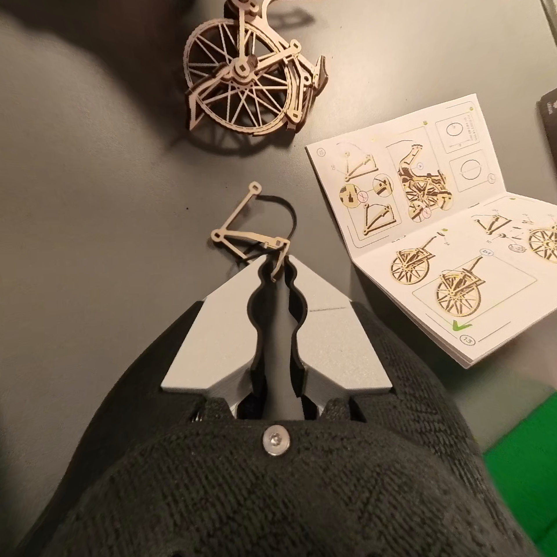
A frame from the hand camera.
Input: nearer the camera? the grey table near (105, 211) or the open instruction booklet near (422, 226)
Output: the grey table
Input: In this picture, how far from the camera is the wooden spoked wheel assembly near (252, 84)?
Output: approx. 14.5 centimeters
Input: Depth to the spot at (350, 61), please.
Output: approx. 17.7 centimeters
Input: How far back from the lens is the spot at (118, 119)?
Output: approx. 13.9 centimeters
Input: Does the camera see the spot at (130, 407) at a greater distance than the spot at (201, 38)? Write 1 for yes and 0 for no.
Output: 0
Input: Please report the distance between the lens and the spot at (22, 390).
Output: approx. 12.2 centimeters
